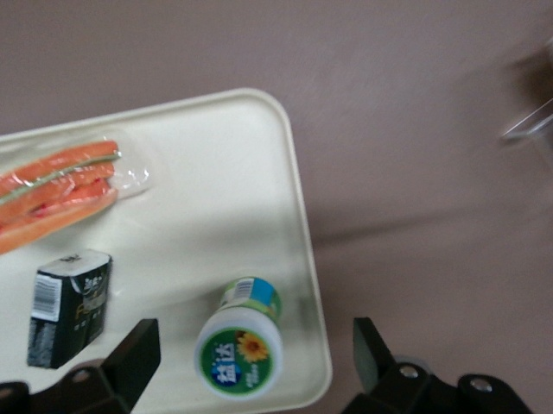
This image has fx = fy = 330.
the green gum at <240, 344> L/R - left
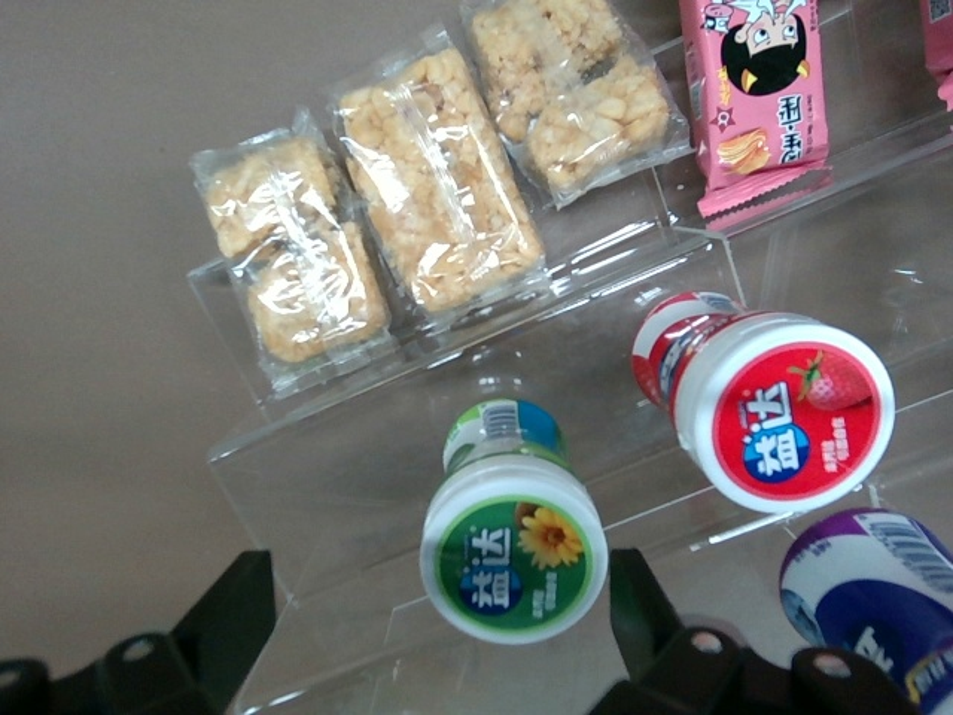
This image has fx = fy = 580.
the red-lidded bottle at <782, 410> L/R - right
